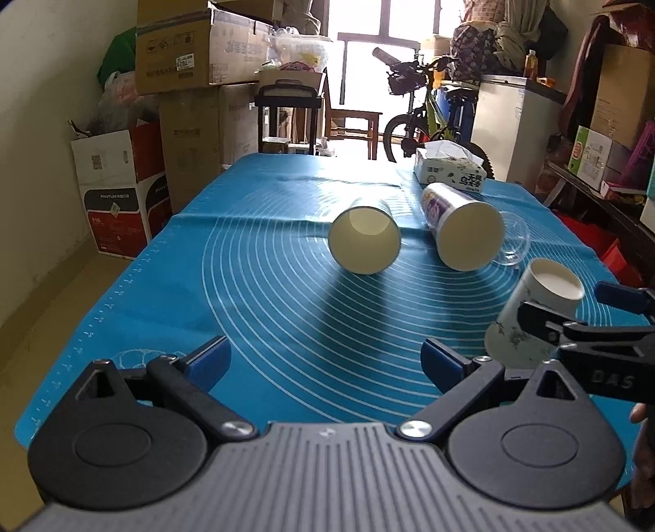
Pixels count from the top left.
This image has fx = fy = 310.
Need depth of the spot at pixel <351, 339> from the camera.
around 232mm
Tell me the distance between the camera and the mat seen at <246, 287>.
around 275mm
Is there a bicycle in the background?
Yes, there is a bicycle near the window.
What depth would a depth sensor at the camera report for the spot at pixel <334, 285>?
around 284mm
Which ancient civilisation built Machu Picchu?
The Inca
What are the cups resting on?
A blue mat with white markings
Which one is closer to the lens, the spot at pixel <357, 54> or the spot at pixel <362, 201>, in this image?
the spot at pixel <362, 201>
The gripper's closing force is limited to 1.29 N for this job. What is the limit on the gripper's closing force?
The closing force is limited to 1.29 N.
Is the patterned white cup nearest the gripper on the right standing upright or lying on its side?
It is standing upright, though it looks tilted in this view.
